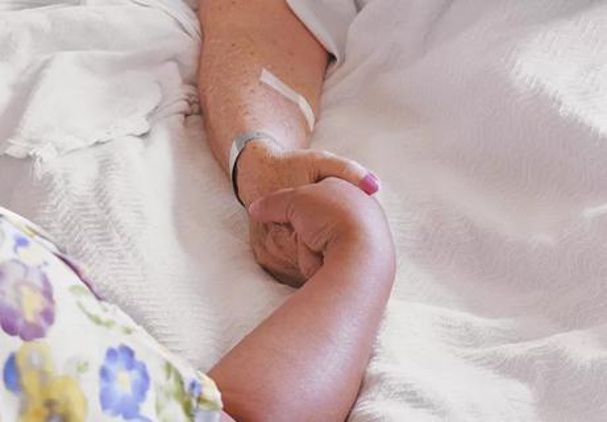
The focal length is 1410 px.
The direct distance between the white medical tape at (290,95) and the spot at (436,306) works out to 272mm.
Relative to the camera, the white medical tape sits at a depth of 1237mm.
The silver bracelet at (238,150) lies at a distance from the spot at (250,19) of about 176mm.
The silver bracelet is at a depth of 1166mm.
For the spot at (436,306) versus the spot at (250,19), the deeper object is the spot at (250,19).
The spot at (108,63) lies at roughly 1217mm from the camera.
